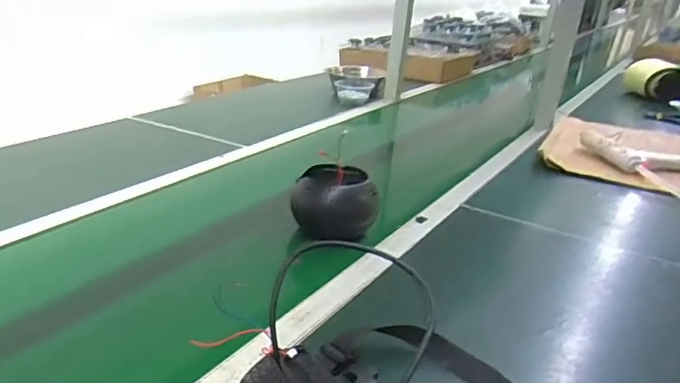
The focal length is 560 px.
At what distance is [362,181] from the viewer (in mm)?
831

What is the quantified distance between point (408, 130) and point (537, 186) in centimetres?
59.1

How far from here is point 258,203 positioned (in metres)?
0.889

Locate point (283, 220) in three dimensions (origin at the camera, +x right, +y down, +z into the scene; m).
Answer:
(-0.088, 0.045, 0.854)

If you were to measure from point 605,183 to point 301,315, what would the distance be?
0.711 metres

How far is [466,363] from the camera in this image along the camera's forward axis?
1.921 feet

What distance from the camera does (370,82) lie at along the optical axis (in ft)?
5.503

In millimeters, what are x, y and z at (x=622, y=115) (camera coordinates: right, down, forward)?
(980, -263, 2132)

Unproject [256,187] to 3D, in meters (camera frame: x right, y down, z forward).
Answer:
(-0.143, -0.006, 0.943)

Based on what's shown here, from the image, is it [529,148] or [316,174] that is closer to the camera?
[316,174]

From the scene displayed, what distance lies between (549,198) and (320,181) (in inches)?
22.72

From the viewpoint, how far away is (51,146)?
1112mm

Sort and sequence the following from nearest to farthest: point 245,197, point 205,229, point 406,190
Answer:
point 205,229
point 245,197
point 406,190

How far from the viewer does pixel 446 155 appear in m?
1.778

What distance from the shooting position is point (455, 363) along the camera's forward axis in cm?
59.0

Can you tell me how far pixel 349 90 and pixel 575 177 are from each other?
0.702 m

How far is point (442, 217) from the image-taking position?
3.142 feet

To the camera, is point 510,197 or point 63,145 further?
point 510,197

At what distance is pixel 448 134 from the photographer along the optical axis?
1760 mm

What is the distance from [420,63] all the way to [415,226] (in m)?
1.150

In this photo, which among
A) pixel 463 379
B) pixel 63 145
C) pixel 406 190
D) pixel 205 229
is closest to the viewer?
pixel 463 379

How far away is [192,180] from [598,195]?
75.0cm

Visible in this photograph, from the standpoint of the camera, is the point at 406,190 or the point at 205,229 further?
the point at 406,190
